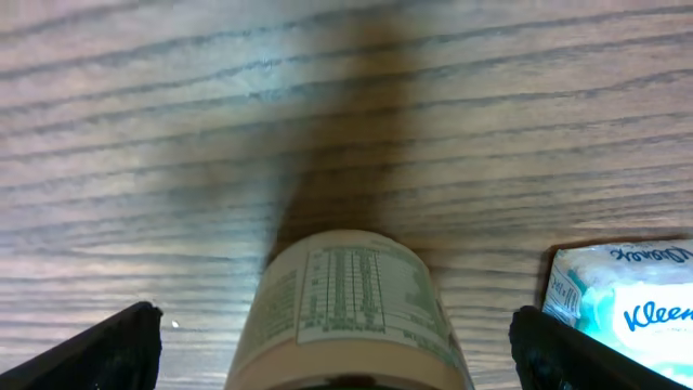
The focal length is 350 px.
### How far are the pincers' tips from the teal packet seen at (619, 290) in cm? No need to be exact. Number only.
8

